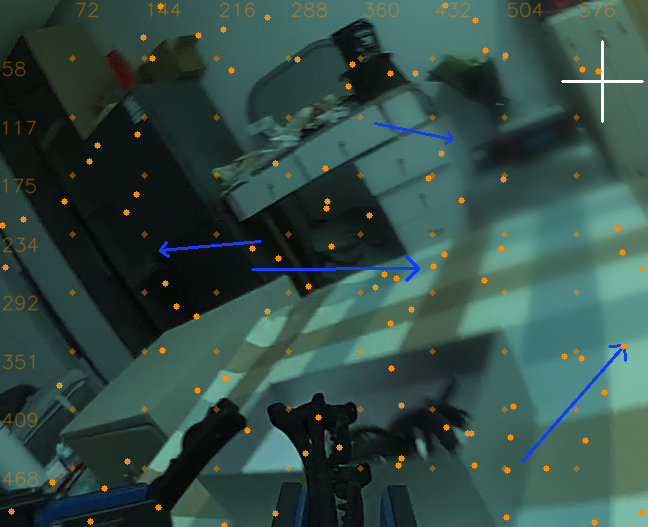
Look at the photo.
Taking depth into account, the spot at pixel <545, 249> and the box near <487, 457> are 33.9 cm apart.
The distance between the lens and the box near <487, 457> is 17.8 cm.
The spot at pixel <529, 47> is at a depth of 177.1 cm.
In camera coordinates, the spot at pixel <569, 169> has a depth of 128.4 cm.
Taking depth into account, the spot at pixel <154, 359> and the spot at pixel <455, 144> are 148.1 cm apart.
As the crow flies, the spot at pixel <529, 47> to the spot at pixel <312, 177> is 110.1 cm.
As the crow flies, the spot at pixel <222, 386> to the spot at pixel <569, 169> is 119.0 cm.
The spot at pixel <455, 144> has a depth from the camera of 184.8 cm.
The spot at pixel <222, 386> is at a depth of 60.5 cm.
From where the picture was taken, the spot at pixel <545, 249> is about 45.9 cm away.
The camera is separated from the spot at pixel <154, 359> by 81.9 cm.
